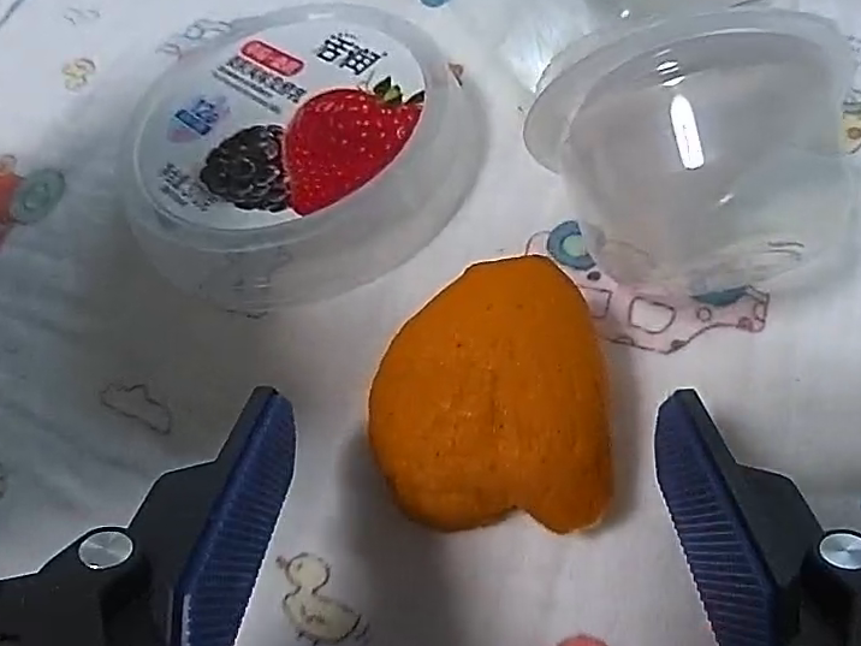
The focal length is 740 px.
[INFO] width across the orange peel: 43 millimetres
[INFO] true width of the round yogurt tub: 85 millimetres
